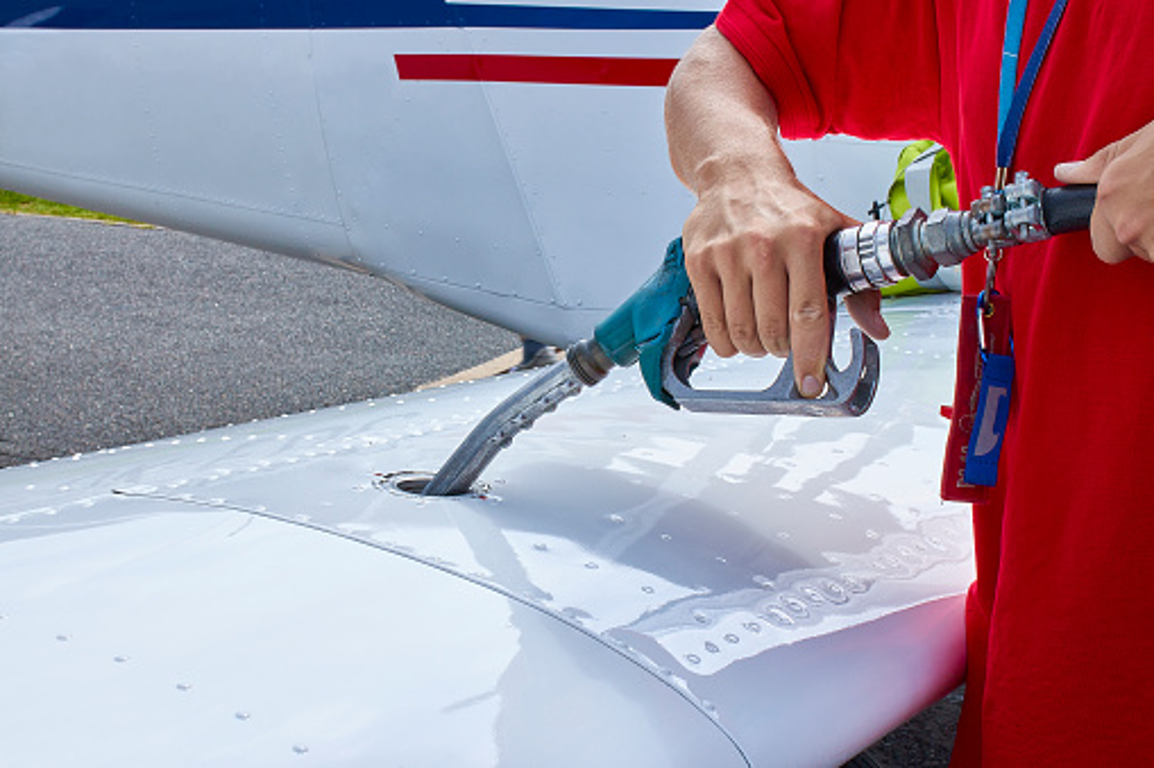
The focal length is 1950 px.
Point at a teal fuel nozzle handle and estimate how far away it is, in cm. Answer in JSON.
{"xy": [683, 350], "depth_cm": 138.0}
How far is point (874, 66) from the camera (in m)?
1.47
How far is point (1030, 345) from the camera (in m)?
1.25
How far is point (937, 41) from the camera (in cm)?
143.0
